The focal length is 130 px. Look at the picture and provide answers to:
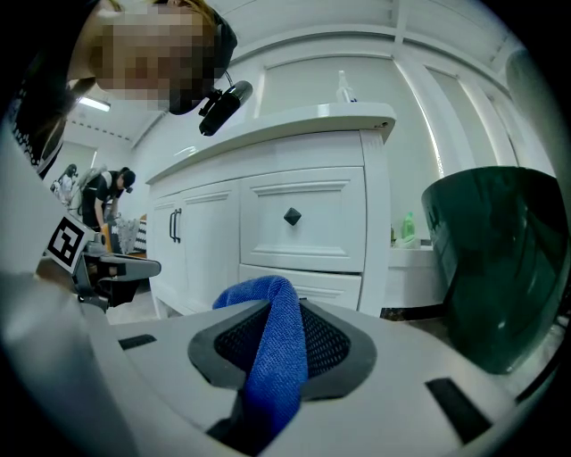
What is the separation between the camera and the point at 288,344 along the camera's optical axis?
0.078m

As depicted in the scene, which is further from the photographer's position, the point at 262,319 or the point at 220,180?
the point at 220,180

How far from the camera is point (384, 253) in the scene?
23.3cm

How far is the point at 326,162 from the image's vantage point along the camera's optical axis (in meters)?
0.265

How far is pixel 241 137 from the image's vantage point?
0.292m

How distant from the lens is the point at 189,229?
39.9 cm

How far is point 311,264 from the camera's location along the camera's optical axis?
27.7 cm

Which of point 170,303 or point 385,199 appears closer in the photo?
point 385,199

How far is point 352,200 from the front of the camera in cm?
25.2

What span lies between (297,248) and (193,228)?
0.351m

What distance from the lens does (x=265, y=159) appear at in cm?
30.9

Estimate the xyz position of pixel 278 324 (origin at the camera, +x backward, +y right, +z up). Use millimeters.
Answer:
(-85, -5, -67)

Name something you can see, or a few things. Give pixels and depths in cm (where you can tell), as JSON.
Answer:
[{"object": "blue cloth", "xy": [276, 356]}, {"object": "small dark knob", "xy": [293, 216], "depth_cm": 27.6}]

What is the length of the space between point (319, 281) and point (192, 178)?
19.97 inches

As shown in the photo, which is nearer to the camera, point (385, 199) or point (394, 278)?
point (385, 199)

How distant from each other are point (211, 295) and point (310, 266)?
0.333 metres

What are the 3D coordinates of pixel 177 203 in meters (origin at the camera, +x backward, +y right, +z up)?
(-0.420, -0.403, 0.103)

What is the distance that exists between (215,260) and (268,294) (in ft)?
1.068
